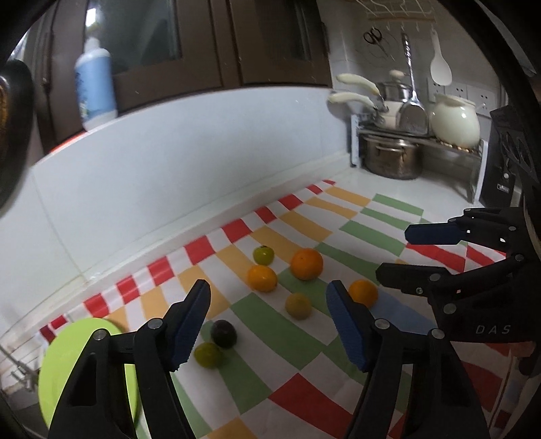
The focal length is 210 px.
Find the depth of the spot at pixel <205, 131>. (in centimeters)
Roughly 29.8 centimeters

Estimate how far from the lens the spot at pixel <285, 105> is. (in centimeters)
Roughly 37.8 centimeters

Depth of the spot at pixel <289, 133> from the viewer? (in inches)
Roughly 16.3 inches

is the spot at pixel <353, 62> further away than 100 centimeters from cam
No

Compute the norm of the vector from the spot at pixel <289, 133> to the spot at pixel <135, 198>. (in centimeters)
Roughly 32.8 centimeters

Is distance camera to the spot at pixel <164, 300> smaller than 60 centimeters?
Yes

